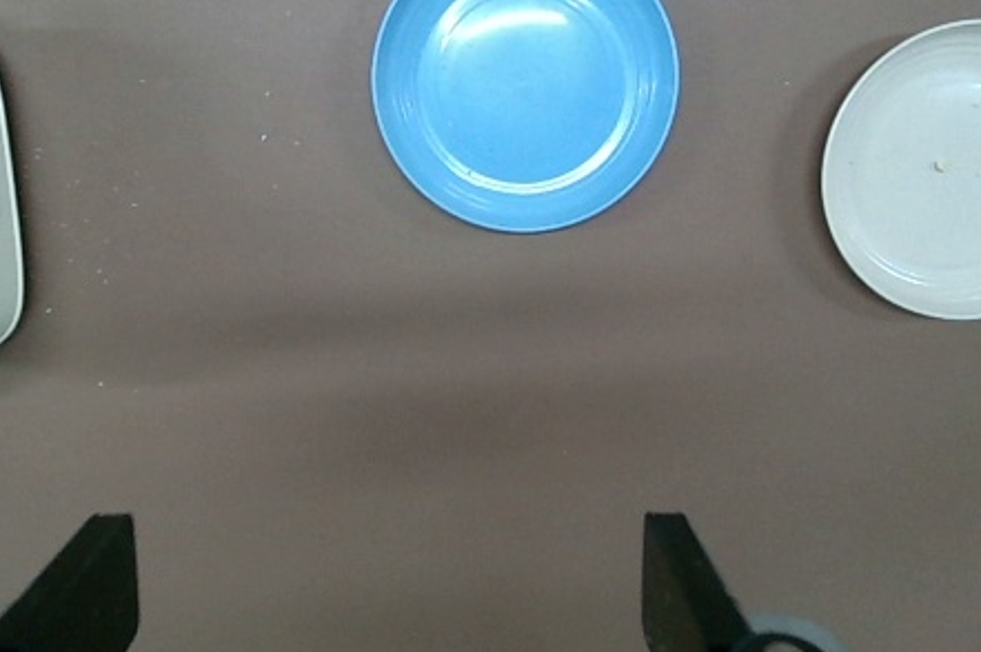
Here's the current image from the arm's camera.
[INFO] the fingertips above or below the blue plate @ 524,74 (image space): Below.
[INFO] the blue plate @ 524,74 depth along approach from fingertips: 42 centimeters.
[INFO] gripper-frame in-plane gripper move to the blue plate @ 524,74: Right 6 centimeters; up 11 centimeters.
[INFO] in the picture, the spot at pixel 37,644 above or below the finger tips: Below.
